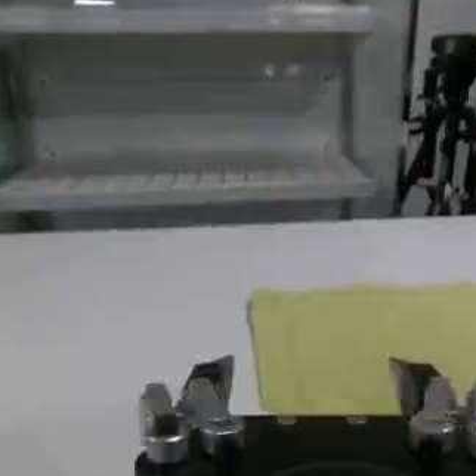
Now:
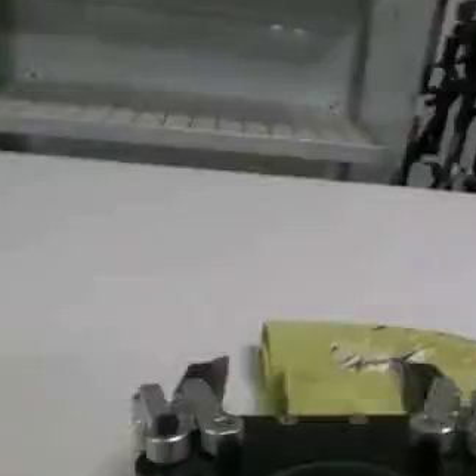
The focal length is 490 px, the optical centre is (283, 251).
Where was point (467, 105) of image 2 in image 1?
[452, 130]
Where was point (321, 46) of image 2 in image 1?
[310, 93]
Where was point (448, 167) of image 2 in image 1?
[442, 188]
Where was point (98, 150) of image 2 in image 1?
[117, 213]
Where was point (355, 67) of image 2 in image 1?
[344, 107]
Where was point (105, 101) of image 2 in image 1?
[120, 169]
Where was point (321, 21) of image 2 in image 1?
[307, 71]
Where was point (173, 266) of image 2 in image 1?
[199, 314]
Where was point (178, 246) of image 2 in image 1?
[200, 296]
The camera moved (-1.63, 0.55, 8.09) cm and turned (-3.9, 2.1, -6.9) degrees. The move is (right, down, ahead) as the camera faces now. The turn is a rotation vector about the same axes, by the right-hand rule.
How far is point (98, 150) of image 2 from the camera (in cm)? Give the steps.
In image 1: (117, 213)
Lens distortion: small
Without the rotation = (117, 213) rotated by (3.9, -2.1, 6.9) degrees = (103, 157)
Shift in y = 157 − 150 = 7 px, too small to triangulate
Depth ≈ 130.7 cm
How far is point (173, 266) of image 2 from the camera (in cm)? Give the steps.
In image 1: (199, 314)
Lens distortion: small
Without the rotation = (199, 314) rotated by (3.9, -2.1, 6.9) degrees = (176, 269)
Shift in x = 176 − 173 = 3 px, too small to triangulate
Depth ≈ 37.6 cm
